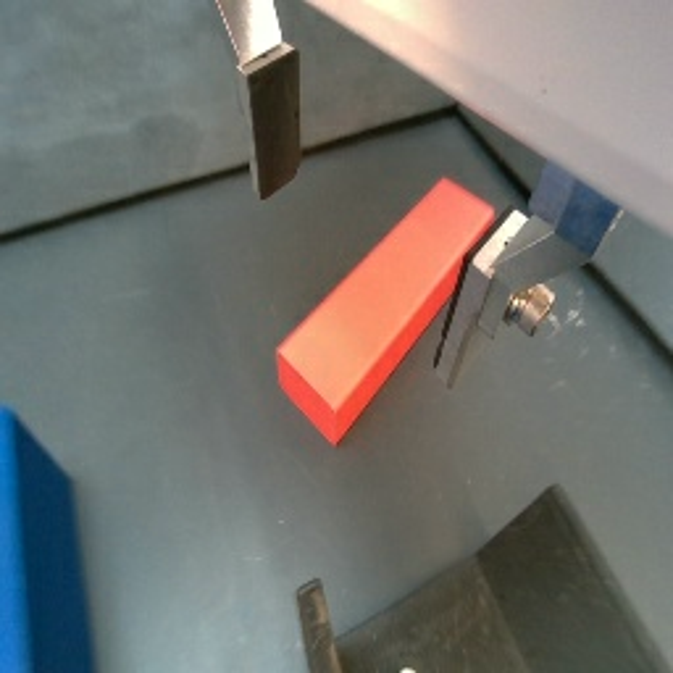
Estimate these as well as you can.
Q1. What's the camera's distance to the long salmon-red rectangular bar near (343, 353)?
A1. around 20.2 cm

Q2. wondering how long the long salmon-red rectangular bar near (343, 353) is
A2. around 15.2 cm

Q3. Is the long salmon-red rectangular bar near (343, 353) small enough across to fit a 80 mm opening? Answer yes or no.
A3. yes

